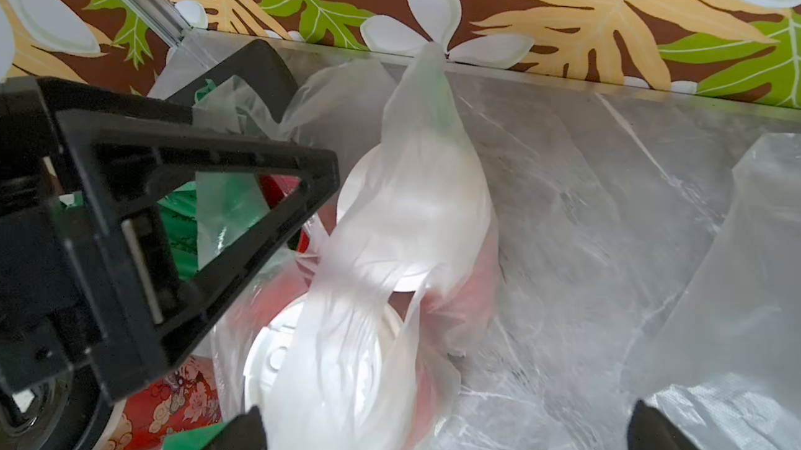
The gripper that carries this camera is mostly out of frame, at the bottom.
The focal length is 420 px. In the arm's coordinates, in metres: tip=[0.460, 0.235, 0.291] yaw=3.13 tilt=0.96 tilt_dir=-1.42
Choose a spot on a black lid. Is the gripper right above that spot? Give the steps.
Black lid: at (30, 446)
Spot straight below the gripper: (517, 435)
Error right in the picture ≈ -0.252 m
Error up in the picture ≈ -0.007 m
Picture right, in the arm's axes = (cos(yaw), sin(yaw)) = (cos(3.13), sin(3.13)) = (-1.000, 0.012)
Picture up, in the arm's axes = (-sin(yaw), cos(yaw)) = (-0.012, -1.000)
Move = error right · picture right + error up · picture up = -0.252 · (-1.000, 0.012) + (-0.007) · (-0.012, -1.000) = (0.252, 0.004) m
Target = tip + move = (0.460, 0.235) + (0.252, 0.004) = (0.712, 0.239) m
Distance to move = √(0.252² + 0.004²) = 0.252 m
Lined up (within 0.02 m)? 0.252 ≥ 0.02, so no
